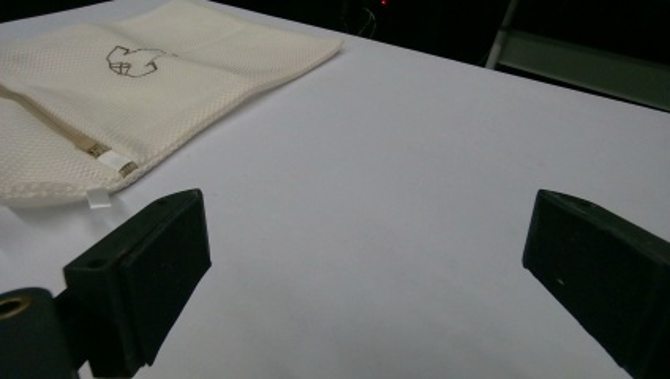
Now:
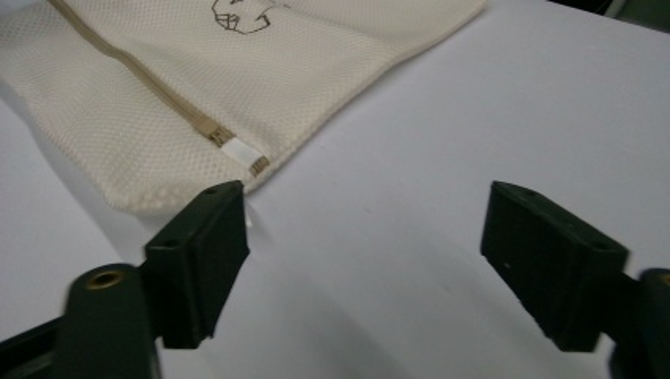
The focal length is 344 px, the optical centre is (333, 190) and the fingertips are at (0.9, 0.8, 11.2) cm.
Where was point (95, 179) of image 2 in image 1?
out of view
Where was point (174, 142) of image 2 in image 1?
[56, 156]
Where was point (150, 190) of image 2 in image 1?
[23, 185]
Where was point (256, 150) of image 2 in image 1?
[127, 158]
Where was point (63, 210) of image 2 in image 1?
out of view
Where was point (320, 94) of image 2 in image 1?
[188, 116]
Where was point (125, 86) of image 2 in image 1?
[17, 118]
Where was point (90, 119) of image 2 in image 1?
out of view
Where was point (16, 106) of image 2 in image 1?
out of view
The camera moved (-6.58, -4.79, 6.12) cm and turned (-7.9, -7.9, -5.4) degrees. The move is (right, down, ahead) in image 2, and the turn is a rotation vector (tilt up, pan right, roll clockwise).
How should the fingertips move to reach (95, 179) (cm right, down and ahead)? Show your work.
Match in image 1: out of view, so can't triangulate
Depth ≈ 18.3 cm
Right of the camera = (x − centre x) × depth / focal length = (95 − 333) × 18.3 / 344 = -12.7 cm
Down from the camera = (y − centre y) × depth / focal length = (179 − 190) × 18.3 / 344 = -0.6 cm
Offset = (right, down, depth) − fingertips = (-12.7, -0.6, 18.3) − (0.9, 0.8, 11.2) = (-13.6, -1.4, 7.1) cm
Would the fingertips close on that exact spot? no
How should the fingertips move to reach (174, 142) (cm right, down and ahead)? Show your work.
Match in image 1: (56, 156)
Lens distortion: small
Without the rotation = (56, 156) rotated by (7.9, 7.9, 5.4) degrees = (127, 90)
Disparity in y = 90 − 142 = -52 px
Pixels from centre = 90 − 190 = -100 px
Depth = (focal length × move down − pixels from centre × move ahead) / disparity = (344 × (-4.79) − (-100) × 6.12) / (-52) = (-1647.76 − (-612)) / (-52) = -1035.76 / (-52) = 19.9 cm
Right of the camera = (x − centre x) × depth / focal length = (174 − 333) × 19.9 / 344 = -9.2 cm
Down from the camera = (y − centre y) × depth / focal length = (142 − 190) × 19.9 / 344 = -2.8 cm
Offset = (right, down, depth) − fingertips = (-9.2, -2.8, 19.9) − (0.9, 0.8, 11.2) = (-10.1, -3.6, 8.7) cm
Would the fingertips close on that exact spot? no
